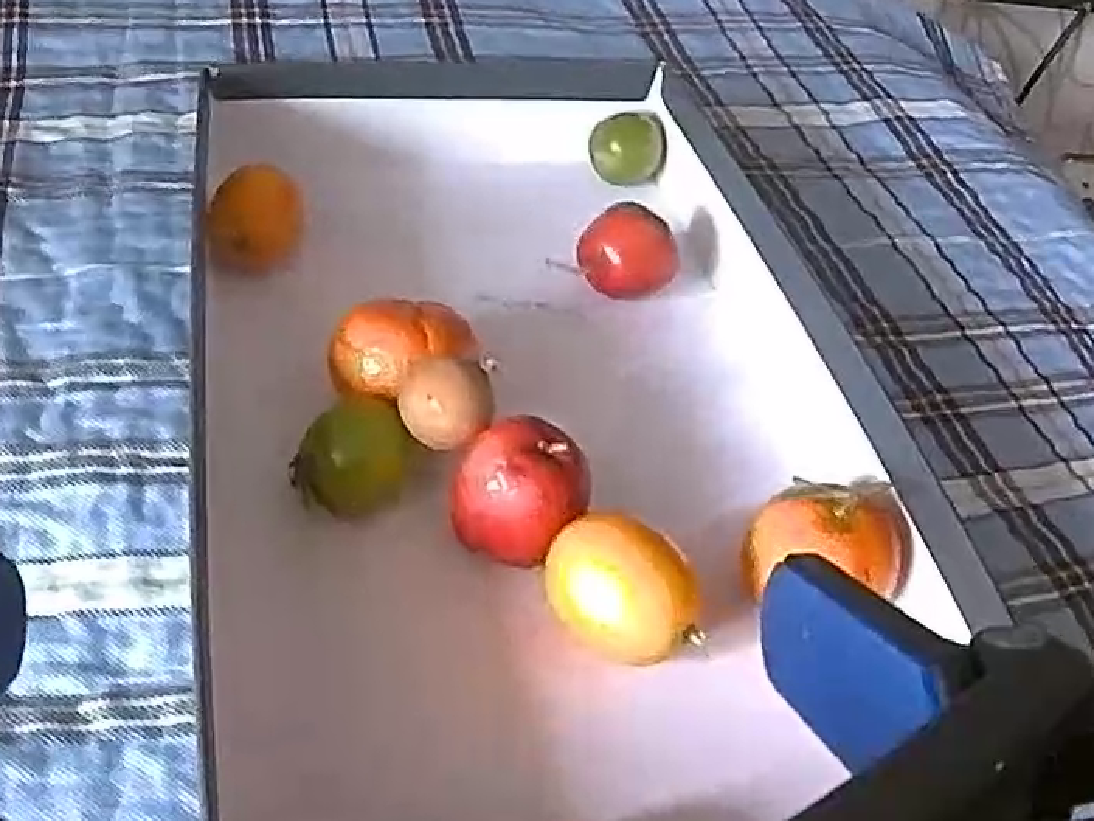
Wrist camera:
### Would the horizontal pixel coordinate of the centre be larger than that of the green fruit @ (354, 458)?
yes

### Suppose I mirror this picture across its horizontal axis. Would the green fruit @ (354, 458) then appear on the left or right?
left

